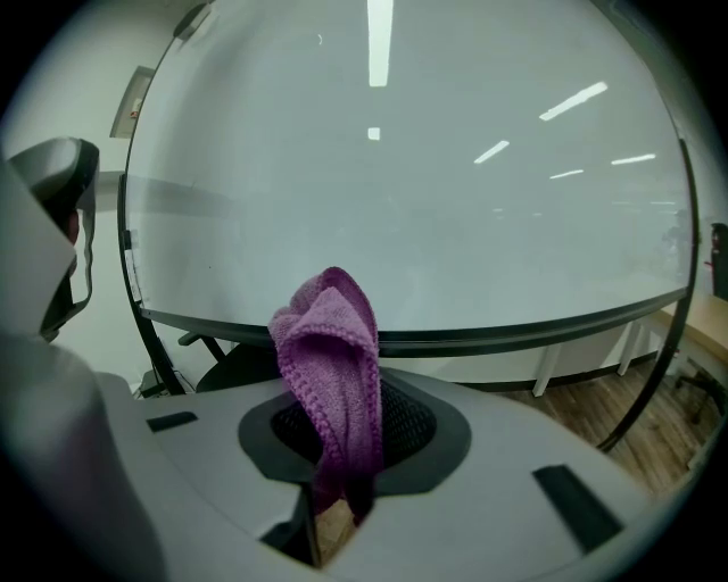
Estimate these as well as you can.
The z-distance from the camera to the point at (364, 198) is 27.2 centimetres.
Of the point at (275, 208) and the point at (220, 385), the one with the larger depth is the point at (220, 385).
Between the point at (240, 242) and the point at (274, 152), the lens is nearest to the point at (274, 152).
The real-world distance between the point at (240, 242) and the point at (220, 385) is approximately 60.3 centimetres.
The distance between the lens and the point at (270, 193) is 28.0 centimetres.
